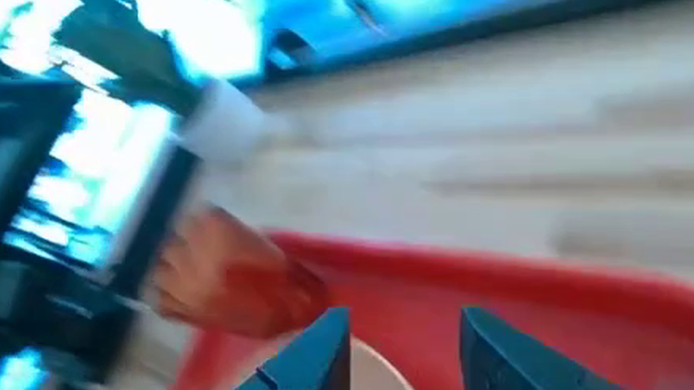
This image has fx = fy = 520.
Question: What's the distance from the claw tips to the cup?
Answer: 28.4 centimeters.

